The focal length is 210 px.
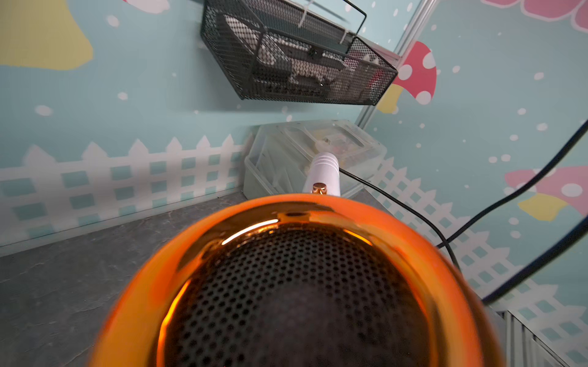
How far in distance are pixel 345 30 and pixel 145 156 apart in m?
0.504

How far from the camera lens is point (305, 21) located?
15.93 inches

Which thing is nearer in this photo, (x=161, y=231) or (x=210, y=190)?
(x=161, y=231)

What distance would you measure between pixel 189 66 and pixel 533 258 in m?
0.970

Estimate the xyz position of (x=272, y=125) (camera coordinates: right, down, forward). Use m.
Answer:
(-0.057, -0.115, 0.480)

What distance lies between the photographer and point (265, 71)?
25.6 centimetres

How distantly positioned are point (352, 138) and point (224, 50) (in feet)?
1.434

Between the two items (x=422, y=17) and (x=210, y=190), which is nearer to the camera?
(x=210, y=190)

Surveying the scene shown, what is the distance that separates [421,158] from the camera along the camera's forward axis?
741 millimetres

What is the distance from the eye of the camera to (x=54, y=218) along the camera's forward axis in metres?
0.360

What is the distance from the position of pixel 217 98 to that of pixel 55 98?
225mm

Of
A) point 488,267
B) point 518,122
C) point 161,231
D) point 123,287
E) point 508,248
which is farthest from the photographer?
point 488,267

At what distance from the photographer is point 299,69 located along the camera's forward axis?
310 mm

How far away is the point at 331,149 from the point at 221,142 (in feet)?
0.884

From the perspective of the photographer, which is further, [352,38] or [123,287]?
[352,38]

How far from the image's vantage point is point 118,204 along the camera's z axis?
420 millimetres

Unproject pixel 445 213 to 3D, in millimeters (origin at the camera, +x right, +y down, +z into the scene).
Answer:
(518, 117, 715)

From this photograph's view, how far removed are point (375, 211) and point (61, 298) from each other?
466mm

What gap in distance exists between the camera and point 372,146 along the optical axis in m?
0.627

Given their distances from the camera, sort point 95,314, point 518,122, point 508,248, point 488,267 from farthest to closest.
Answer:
point 488,267, point 508,248, point 518,122, point 95,314

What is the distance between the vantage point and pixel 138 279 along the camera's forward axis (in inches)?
2.03

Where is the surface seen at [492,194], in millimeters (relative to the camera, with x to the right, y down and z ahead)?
(592, 46, 619)

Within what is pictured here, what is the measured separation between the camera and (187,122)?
41.3cm
